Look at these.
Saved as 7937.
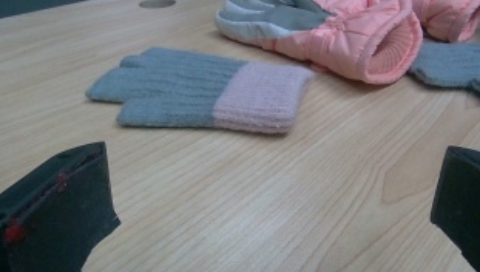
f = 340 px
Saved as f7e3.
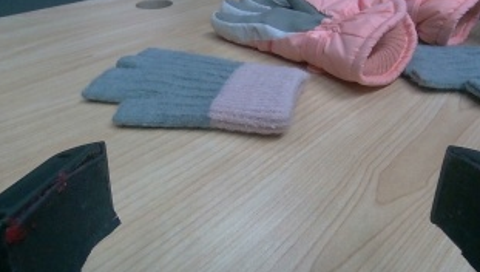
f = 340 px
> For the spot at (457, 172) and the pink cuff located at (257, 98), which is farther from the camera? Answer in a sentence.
Comparing the pink cuff located at (257, 98) and the spot at (457, 172), the more distant object is the pink cuff located at (257, 98).
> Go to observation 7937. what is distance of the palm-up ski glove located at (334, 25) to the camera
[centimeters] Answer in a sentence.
Along the camera's viewing axis, the palm-up ski glove located at (334, 25) is 27.0 cm out.
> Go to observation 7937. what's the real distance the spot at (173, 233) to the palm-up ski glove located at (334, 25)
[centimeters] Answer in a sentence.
The estimated distance from the palm-up ski glove located at (334, 25) to the spot at (173, 233) is 20.6 cm.
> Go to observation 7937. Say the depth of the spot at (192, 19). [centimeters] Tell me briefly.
The spot at (192, 19) is at a depth of 40.5 cm.
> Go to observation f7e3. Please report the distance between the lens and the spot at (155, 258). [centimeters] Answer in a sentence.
The spot at (155, 258) has a depth from the camera of 14.5 cm.
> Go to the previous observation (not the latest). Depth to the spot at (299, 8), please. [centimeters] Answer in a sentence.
The estimated depth of the spot at (299, 8) from the camera is 30.9 cm.
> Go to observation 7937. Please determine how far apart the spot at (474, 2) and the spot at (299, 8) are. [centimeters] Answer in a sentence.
The vector from the spot at (474, 2) to the spot at (299, 8) has a length of 15.7 cm.
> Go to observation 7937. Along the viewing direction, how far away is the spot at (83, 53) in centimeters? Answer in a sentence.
In camera coordinates, the spot at (83, 53) has a depth of 32.5 cm.
